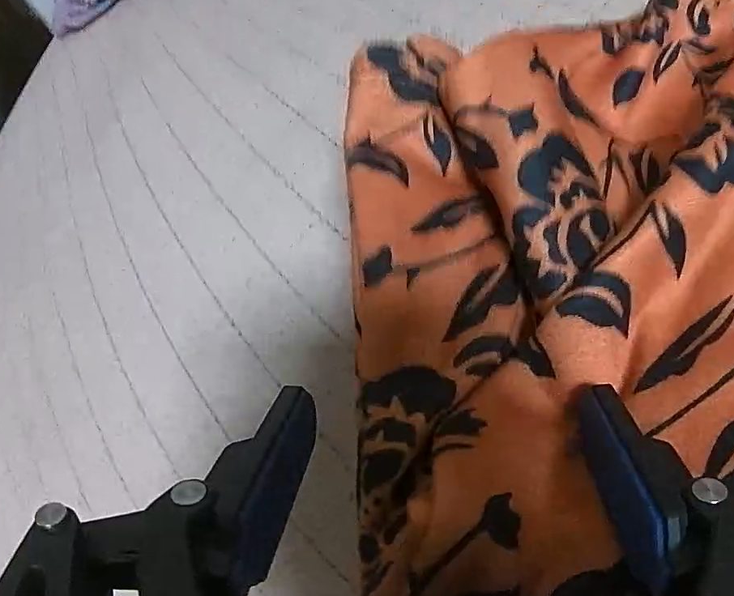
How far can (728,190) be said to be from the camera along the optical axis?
0.115 m

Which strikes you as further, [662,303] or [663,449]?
[662,303]

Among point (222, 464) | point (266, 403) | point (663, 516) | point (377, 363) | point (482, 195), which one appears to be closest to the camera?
point (663, 516)

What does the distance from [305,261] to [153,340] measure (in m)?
0.098

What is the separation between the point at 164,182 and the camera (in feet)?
1.022

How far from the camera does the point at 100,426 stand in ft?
0.809

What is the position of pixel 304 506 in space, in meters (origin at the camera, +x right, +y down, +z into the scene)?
(-0.028, 0.085, 0.192)

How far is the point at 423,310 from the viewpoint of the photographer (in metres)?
0.143

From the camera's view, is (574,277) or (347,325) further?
(347,325)

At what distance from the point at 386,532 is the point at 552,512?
39mm

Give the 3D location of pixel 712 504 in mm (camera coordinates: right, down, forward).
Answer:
(54, 35, 62)

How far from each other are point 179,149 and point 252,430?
8.24 inches

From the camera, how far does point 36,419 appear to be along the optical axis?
27.0 centimetres

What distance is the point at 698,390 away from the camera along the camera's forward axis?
9.9 cm

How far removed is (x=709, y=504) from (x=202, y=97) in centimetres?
38.1

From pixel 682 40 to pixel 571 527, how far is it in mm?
220

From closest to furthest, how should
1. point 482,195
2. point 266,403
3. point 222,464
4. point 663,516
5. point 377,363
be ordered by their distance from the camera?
point 663,516, point 222,464, point 377,363, point 482,195, point 266,403

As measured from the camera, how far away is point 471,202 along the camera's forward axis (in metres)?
0.162

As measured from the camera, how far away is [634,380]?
0.357 feet

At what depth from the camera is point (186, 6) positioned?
0.431 m

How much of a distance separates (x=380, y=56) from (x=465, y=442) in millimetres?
145

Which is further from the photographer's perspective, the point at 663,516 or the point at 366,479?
the point at 366,479

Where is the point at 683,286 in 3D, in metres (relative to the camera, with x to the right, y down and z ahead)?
(0.085, -0.002, 0.115)
